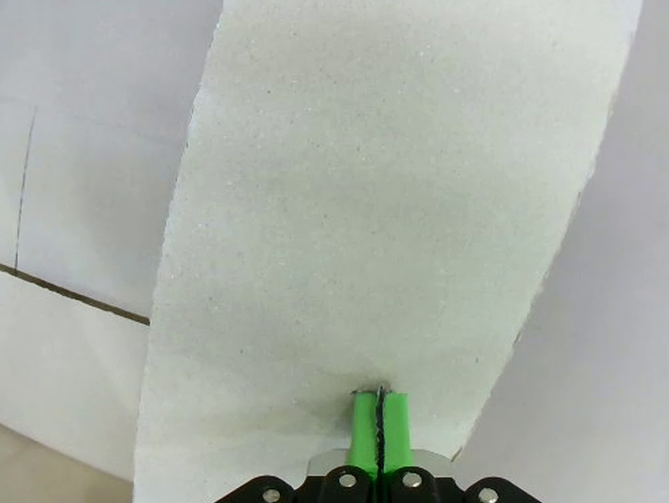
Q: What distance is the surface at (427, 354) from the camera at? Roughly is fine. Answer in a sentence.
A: It's roughly 5 in from the lens.
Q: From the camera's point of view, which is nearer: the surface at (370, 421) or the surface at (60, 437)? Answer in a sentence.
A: That would be the surface at (370, 421).
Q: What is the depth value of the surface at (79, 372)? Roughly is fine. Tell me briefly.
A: 10 in.
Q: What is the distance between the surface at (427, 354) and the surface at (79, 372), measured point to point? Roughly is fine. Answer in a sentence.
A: I'd say 9 in.
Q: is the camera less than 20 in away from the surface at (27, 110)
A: yes
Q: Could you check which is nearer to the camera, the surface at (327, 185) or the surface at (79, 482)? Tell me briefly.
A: Should be the surface at (327, 185).
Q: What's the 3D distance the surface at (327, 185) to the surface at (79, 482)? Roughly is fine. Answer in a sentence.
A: They're about 11 in apart.
